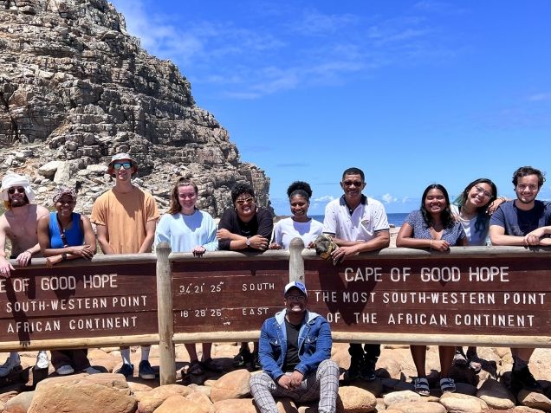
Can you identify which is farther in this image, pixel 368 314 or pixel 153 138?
pixel 153 138

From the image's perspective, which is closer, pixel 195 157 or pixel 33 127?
pixel 33 127

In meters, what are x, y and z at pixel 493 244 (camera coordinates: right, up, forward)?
(2.38, -0.42, 5.64)

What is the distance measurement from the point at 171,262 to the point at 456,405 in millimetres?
3380

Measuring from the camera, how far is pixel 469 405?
5113 mm

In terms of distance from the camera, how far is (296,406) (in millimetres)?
5077

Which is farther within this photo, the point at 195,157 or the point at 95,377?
the point at 195,157

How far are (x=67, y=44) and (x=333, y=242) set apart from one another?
6749 centimetres

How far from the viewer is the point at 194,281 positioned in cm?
577

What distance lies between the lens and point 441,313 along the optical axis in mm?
5568

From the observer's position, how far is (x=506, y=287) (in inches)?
216

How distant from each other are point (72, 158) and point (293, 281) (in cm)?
4445

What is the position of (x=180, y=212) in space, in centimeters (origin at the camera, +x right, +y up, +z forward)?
(-119, -8, 627)

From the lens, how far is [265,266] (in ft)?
18.9

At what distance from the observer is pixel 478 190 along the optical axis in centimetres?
592

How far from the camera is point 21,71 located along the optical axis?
55.3 metres

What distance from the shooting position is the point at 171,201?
6360mm

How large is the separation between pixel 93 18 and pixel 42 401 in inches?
3147

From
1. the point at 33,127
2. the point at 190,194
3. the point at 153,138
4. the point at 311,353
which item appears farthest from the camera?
the point at 153,138

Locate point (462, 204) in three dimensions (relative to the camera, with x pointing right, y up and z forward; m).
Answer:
(2.23, 0.02, 6.17)

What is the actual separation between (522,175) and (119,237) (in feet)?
15.3

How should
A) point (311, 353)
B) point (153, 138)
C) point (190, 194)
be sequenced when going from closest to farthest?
point (311, 353), point (190, 194), point (153, 138)

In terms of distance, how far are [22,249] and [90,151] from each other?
4456 cm
